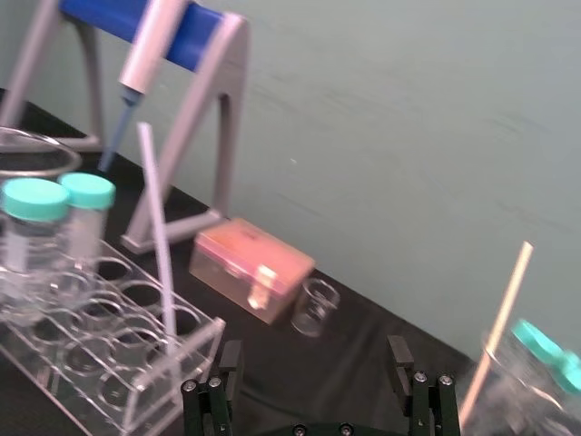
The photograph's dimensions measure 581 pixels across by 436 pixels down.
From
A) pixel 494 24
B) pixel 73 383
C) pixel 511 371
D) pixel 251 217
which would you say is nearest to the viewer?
pixel 73 383

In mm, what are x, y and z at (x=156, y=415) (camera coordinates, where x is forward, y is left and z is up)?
(246, 95, -133)

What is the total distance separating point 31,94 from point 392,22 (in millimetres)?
1125

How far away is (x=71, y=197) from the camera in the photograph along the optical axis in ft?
0.798

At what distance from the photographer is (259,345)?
1.138 ft

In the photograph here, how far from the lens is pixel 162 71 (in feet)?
2.898

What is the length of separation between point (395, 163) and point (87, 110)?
894 mm

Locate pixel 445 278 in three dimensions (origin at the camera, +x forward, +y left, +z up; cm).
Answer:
(71.8, -30.5, -11.0)

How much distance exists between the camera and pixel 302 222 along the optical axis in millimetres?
828

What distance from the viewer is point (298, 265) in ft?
1.322

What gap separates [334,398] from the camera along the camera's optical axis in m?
0.321

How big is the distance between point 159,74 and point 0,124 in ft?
1.533

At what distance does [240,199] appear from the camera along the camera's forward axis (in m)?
0.886

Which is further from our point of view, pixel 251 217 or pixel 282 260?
pixel 251 217

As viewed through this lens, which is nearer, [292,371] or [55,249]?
[55,249]

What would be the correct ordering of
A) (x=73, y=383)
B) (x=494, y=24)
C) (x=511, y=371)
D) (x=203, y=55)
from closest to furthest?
(x=73, y=383)
(x=511, y=371)
(x=203, y=55)
(x=494, y=24)

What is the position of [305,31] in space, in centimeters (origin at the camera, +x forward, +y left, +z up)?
(72.6, -2.3, 39.3)

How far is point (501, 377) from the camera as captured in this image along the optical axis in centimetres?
29.0

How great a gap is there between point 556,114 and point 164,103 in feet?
2.741

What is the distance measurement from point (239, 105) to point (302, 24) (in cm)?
39.9

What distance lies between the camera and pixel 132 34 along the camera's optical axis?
422 millimetres

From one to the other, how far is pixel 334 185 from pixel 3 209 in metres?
0.622

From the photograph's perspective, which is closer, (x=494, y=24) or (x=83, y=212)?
(x=83, y=212)
